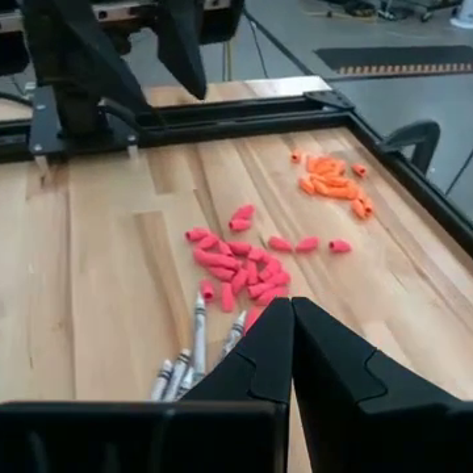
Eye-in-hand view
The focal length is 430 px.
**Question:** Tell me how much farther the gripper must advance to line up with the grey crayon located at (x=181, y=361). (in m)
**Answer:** 0.17 metres

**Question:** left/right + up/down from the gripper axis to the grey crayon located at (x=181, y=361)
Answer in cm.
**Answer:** left: 6 centimetres / down: 14 centimetres

